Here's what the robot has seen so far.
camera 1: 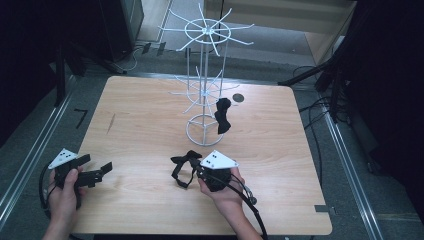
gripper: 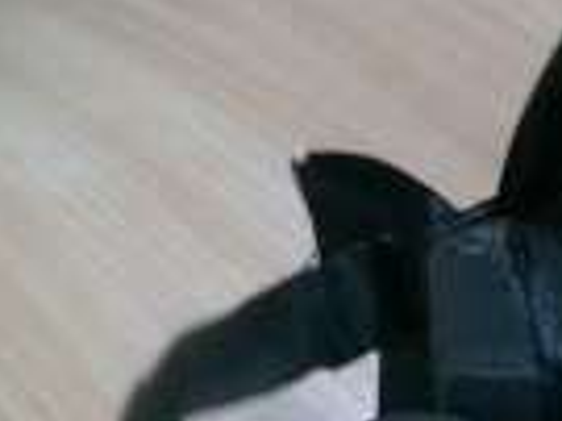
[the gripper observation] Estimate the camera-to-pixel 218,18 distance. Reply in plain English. Depth: 12.9 in.
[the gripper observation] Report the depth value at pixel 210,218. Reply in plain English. It's about 9.9 in away.
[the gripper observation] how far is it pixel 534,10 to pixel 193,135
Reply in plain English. Close to 4.9 in.
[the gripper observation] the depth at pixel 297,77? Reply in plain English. It's 11.6 in away.
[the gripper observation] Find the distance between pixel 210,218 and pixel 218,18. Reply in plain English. The distance is about 4.0 in.
